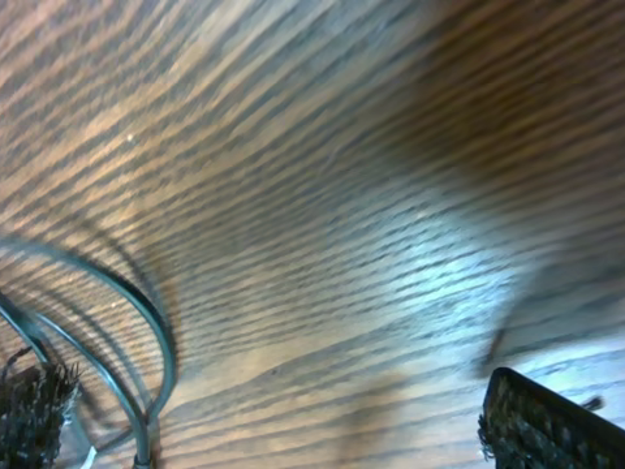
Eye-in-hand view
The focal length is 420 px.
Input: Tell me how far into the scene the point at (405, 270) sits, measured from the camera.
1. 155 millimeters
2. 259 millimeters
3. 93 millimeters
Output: 3. 93 millimeters
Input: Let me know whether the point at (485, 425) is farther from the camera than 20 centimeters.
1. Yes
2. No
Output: 2. No
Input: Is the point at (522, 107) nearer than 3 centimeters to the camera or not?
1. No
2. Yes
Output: 1. No
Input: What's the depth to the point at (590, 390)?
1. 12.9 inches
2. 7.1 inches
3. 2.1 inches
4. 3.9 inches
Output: 4. 3.9 inches
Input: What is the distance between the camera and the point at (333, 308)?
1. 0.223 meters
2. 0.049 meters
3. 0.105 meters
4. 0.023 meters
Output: 3. 0.105 meters
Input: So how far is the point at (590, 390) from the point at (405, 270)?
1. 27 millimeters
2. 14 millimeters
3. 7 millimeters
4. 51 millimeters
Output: 4. 51 millimeters
